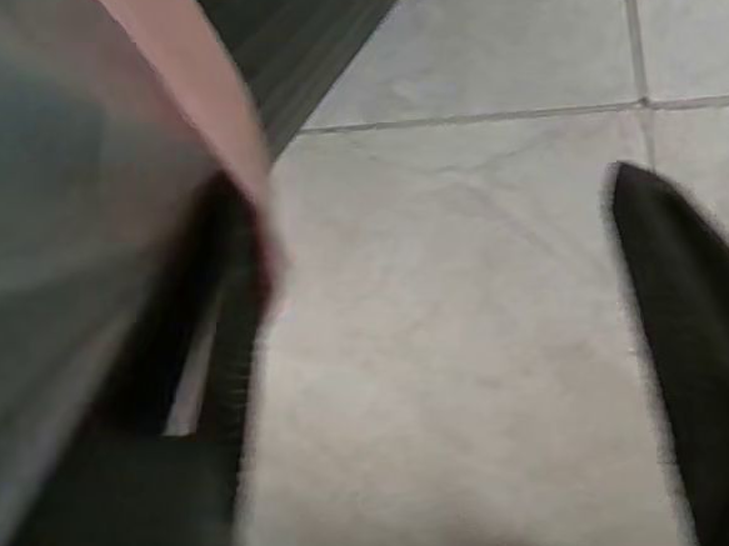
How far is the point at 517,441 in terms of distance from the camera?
1.401ft

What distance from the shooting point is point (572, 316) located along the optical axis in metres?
0.364

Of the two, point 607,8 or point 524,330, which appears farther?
point 524,330

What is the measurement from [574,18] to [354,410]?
259mm

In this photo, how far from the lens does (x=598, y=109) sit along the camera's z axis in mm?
302

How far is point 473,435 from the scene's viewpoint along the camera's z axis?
43.7 cm

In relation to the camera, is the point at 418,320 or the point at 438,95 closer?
the point at 438,95

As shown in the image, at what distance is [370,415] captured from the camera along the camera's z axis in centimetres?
46.0

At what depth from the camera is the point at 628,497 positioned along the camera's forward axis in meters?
0.422

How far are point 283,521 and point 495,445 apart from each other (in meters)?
0.202

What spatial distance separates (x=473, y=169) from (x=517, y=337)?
9.1 centimetres

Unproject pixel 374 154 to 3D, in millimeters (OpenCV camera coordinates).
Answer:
(4, -52, 351)

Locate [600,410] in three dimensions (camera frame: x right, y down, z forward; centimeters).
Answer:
(11.4, 6.6, 39.2)

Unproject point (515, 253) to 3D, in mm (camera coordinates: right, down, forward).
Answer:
(66, -9, 355)

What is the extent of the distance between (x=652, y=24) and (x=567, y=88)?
0.039 m

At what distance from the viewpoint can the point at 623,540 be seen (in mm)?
444

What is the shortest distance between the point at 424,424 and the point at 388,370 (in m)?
0.040

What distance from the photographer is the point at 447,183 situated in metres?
0.347

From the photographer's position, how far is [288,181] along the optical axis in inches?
14.94

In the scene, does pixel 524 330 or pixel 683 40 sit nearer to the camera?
pixel 683 40

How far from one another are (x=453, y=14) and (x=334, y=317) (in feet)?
0.586
